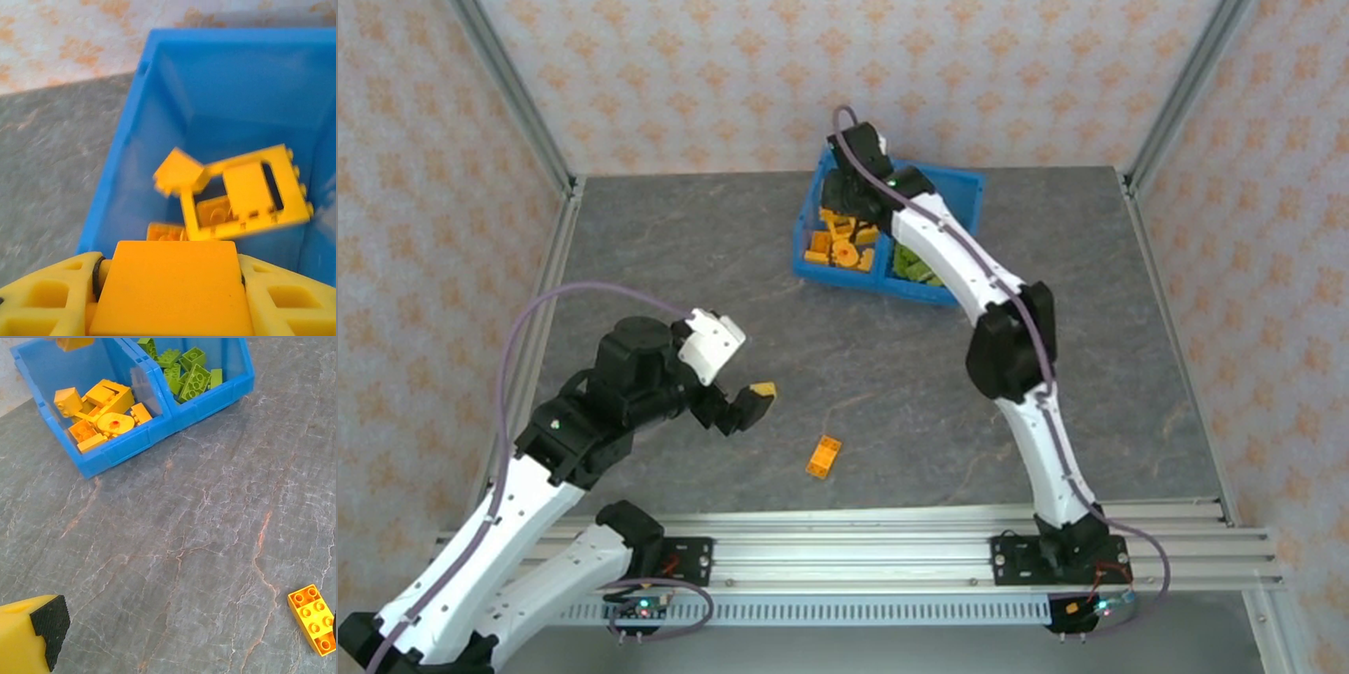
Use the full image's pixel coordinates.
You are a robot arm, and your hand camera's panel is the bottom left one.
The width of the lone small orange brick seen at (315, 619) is 1.4 inches.
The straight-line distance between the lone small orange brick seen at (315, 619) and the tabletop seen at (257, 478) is 7.8 inches.
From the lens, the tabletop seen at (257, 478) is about 15.7 inches away.
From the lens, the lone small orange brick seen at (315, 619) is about 11.0 inches away.
